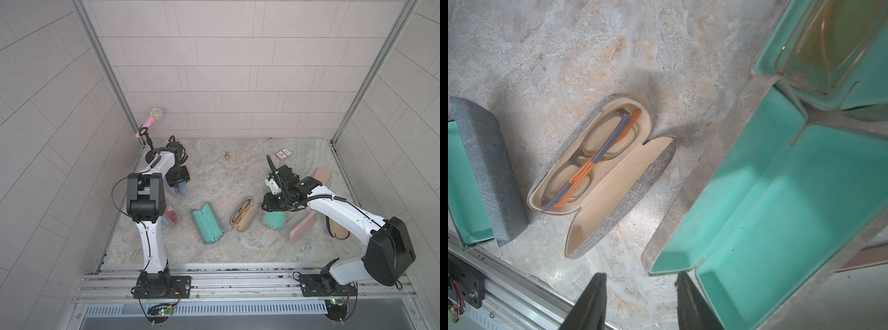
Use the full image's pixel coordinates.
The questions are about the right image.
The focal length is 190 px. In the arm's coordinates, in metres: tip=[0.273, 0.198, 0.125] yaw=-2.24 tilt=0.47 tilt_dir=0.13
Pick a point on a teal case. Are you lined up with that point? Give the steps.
Teal case: at (755, 200)
Going straight down, the gripper lands at: (665, 231)
Gap right in the picture ~ 0.070 m
Gap up in the picture ~ 0.018 m
Picture right, in the arm's axes = (cos(yaw), sin(yaw)) = (cos(-2.24), sin(-2.24)) = (-0.620, -0.784)
Picture up, in the arm's axes = (-sin(yaw), cos(yaw)) = (0.784, -0.620)
Move = gap right * picture right + gap up * picture up = 0.070 * (-0.620, -0.784) + 0.018 * (0.784, -0.620) = (-0.029, -0.066) m
Goal = tip + move = (0.273, 0.198) + (-0.029, -0.066) = (0.244, 0.132) m
Distance to move = sqrt((-0.029)**2 + (-0.066)**2) = 0.072 m
Lined up (within 0.02 m)? 0.072 >= 0.02, so no
